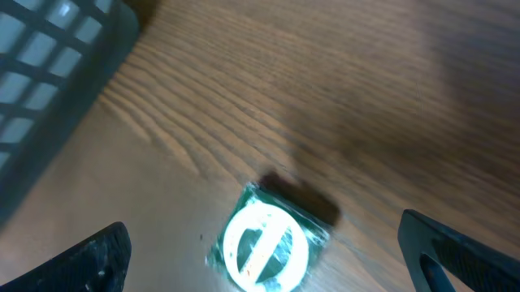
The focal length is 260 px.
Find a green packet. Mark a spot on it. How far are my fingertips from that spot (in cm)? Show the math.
Where the fingertips would meet: at (257, 241), depth ≈ 9.5 cm
Green packet: at (270, 244), depth ≈ 16.6 cm
Forward = object depth - fingertip depth = 16.6 - 9.5 = 7.1 cm
Right of the fingertips ≈ 0.8 cm
Down from the fingertips ≈ 2.8 cm
Straight-line distance = √(forward² + right² + down²) = √(7.1² + 0.8² + 2.8²) = 7.7 cm
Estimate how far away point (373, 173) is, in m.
0.177
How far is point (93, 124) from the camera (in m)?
0.265
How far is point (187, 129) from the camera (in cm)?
22.9
